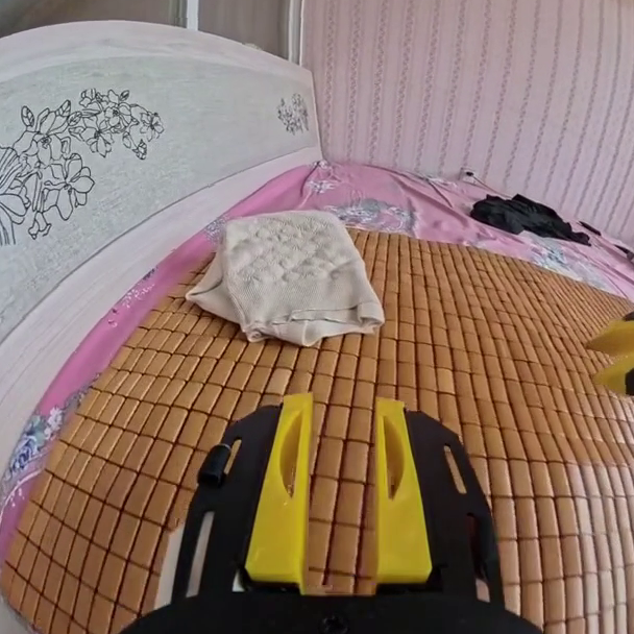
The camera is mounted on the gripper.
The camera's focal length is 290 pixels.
Depth to the spot at pixel x=276, y=272, please. Roughly 526 mm from the viewpoint.
As seen in the photo, which lies farther from the camera: the spot at pixel x=115, y=596 or the spot at pixel x=226, y=181? The spot at pixel x=226, y=181 is more distant.
What's the distance from my viewpoint to the spot at pixel x=453, y=142? Estimated at 1707 mm.
